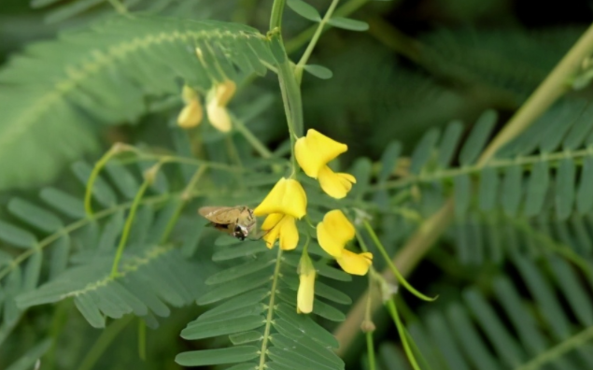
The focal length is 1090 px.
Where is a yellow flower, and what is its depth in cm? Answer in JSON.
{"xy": [318, 161], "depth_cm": 24.6}
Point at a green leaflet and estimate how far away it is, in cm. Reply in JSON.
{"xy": [218, 356], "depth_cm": 24.8}
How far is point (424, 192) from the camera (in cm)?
35.7
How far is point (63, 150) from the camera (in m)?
0.283
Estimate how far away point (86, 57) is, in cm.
28.2
